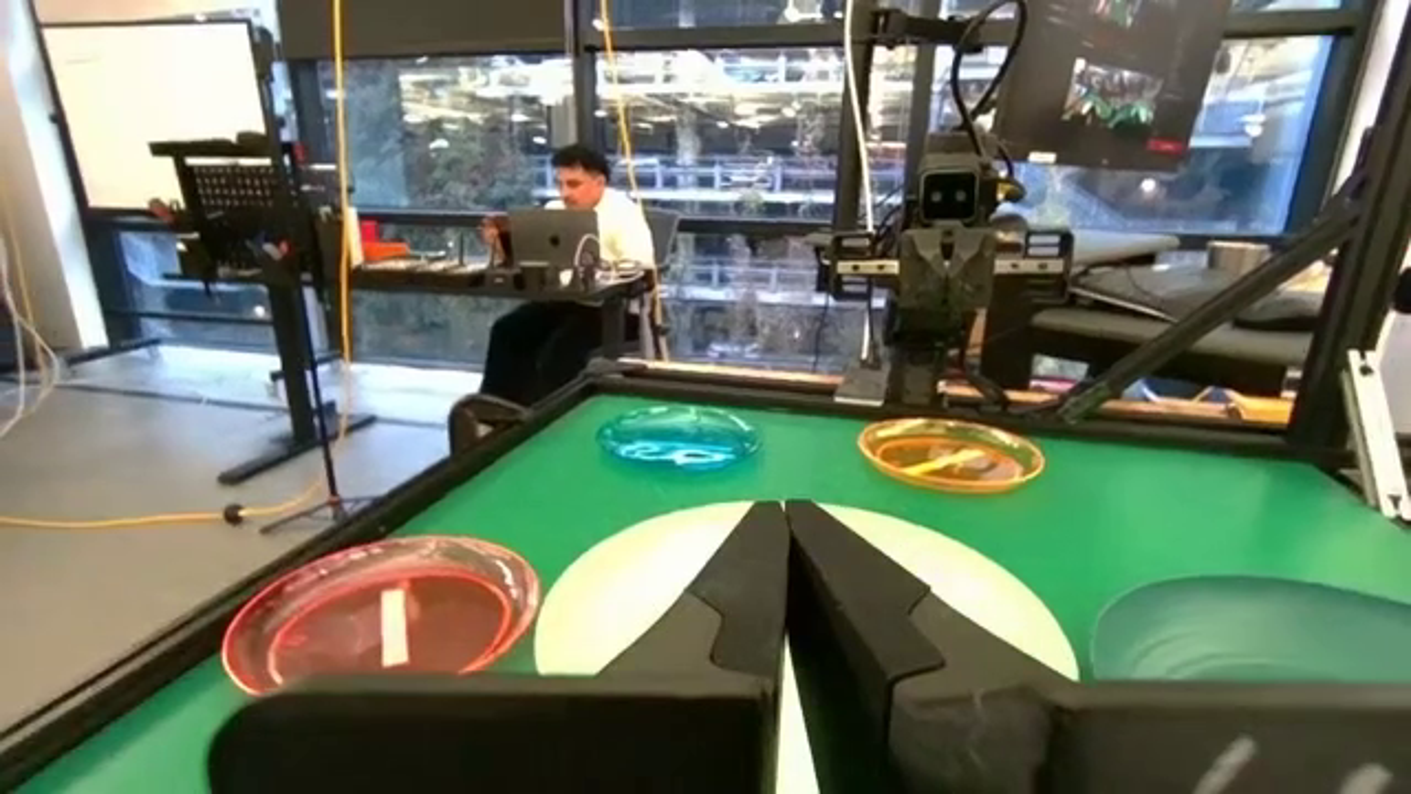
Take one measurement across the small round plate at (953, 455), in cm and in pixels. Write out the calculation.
Actual size ≈ 16.1 cm
Opposite edges: (860, 446), (1044, 465)
Size in the image = √((1044 - 860)² + (465 - 446)²) = 185 px
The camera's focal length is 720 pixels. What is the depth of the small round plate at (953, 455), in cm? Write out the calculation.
Depth = focal length · actual size / size in the image = 720 · 16.1 / 185 = 62.7 cm
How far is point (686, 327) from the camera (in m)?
3.50
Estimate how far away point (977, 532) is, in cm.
52.9
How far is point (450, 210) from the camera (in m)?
3.43
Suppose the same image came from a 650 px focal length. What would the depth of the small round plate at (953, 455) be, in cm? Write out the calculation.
Depth = focal length · actual size / size in the image = 650 · 16.1 / 185 = 56.6 cm
